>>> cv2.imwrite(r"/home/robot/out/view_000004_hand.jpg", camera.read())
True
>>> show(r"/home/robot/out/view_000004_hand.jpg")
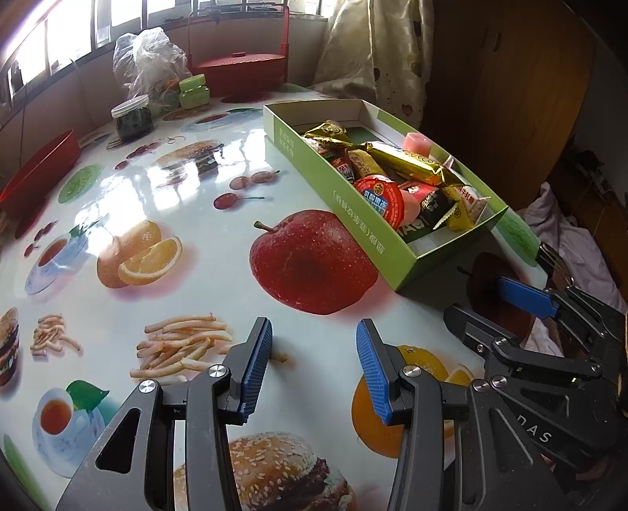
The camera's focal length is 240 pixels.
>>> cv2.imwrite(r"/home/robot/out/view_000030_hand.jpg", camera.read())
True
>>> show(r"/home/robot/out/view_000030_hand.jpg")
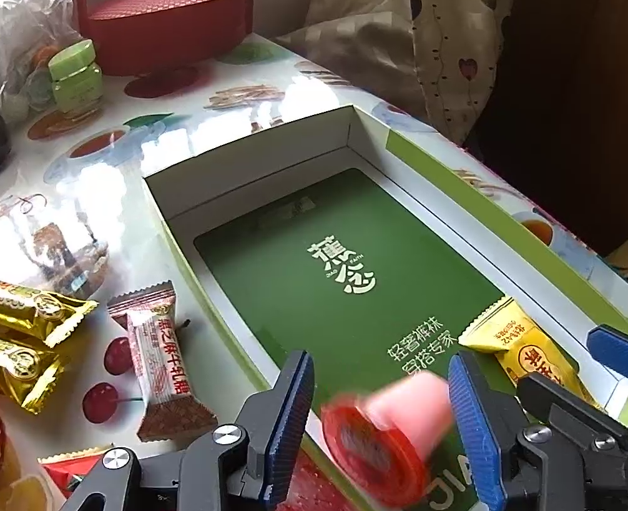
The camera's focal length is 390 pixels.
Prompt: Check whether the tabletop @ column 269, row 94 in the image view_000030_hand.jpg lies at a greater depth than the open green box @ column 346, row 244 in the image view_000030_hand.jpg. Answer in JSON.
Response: {"value": true}

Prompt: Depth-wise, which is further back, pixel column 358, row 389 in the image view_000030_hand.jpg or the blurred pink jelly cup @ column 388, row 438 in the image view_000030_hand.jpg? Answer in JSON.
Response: {"value": "pixel column 358, row 389 in the image view_000030_hand.jpg"}

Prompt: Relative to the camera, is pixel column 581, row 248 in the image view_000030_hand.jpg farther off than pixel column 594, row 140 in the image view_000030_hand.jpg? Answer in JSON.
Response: {"value": false}

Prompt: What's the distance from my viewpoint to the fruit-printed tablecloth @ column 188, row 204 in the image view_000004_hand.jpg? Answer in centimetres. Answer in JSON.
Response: {"value_cm": 18.1}

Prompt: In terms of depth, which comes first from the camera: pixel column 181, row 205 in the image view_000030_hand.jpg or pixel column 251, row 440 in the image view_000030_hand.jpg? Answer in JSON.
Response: {"value": "pixel column 251, row 440 in the image view_000030_hand.jpg"}

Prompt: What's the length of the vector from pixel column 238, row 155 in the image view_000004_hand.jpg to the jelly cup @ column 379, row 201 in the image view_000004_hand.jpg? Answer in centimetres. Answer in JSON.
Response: {"value_cm": 16.1}

